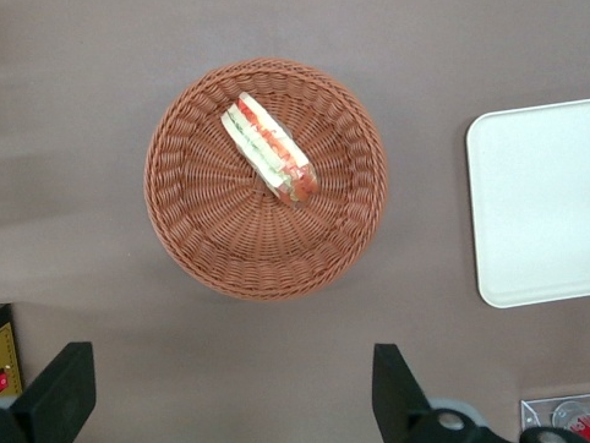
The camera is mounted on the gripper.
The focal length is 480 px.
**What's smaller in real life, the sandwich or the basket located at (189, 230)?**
The sandwich

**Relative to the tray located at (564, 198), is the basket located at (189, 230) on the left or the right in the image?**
Left

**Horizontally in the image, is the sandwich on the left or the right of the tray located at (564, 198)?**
Left

